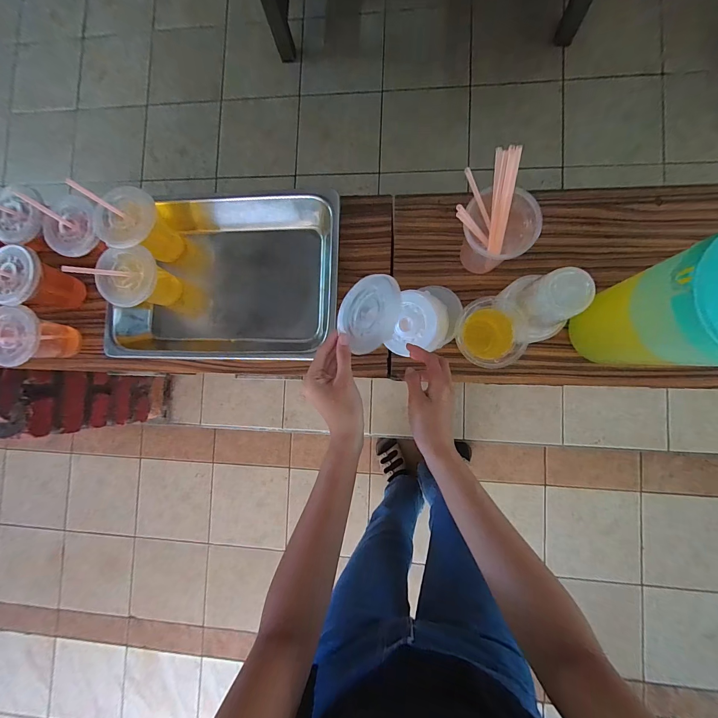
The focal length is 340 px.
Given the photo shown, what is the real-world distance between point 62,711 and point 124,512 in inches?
27.03

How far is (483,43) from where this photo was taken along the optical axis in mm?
1119

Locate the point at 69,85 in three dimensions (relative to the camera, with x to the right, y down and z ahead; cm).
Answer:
(-105.5, -99.6, 123.2)

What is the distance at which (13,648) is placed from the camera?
1180mm

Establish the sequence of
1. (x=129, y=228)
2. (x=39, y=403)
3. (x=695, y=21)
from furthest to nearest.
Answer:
1. (x=695, y=21)
2. (x=39, y=403)
3. (x=129, y=228)

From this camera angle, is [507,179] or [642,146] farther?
[642,146]

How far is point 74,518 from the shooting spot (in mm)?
1238

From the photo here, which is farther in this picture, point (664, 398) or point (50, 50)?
point (50, 50)

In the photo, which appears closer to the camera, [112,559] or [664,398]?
[664,398]

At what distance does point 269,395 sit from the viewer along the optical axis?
3.694ft

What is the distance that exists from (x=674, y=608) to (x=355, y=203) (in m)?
1.525

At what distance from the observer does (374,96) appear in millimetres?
1160

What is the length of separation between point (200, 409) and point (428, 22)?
152.3cm

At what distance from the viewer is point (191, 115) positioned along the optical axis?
4.047 feet

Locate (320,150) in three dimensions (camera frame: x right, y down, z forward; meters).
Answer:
(-0.135, -0.731, 1.184)

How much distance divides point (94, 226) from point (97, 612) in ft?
4.624

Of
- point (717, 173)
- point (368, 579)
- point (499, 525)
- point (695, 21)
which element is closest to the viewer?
point (499, 525)

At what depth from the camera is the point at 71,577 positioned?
1.212 m

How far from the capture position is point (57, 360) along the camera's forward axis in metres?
0.533

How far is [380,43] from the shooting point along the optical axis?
46.11 inches

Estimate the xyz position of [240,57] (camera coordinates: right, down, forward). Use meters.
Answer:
(-0.429, -1.092, 1.227)

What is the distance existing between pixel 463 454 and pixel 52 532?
4.972 ft

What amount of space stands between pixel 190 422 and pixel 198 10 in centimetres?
147.5
